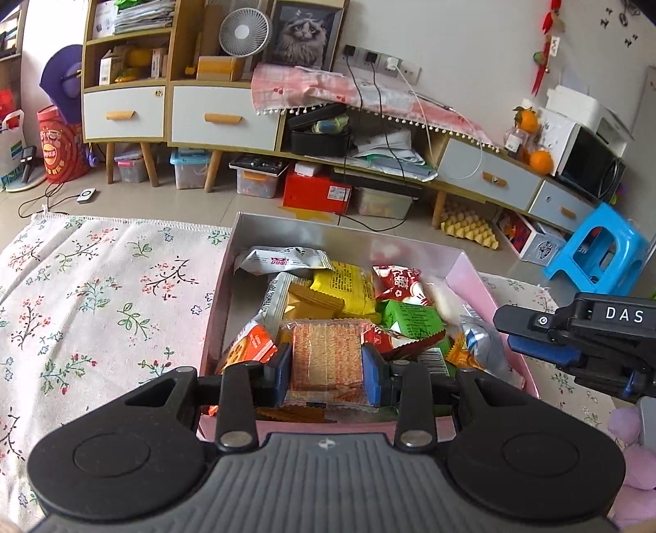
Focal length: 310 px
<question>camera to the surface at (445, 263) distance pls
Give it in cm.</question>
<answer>32.7</answer>
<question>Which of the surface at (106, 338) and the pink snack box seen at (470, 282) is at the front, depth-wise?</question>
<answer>surface at (106, 338)</answer>
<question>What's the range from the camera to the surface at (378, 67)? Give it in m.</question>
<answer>0.899</answer>
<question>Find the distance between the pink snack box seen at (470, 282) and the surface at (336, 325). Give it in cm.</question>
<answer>21.0</answer>
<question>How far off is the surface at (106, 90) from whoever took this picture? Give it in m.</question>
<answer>0.667</answer>
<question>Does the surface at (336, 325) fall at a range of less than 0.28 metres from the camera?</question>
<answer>Yes</answer>
